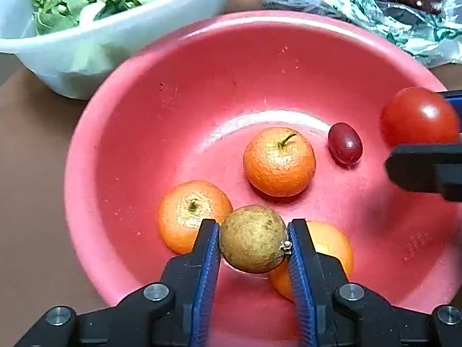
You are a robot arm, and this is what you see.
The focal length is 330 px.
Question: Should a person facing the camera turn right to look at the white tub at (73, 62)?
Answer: yes

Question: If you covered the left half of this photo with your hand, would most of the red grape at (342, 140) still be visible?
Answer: yes

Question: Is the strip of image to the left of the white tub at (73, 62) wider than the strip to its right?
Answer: no

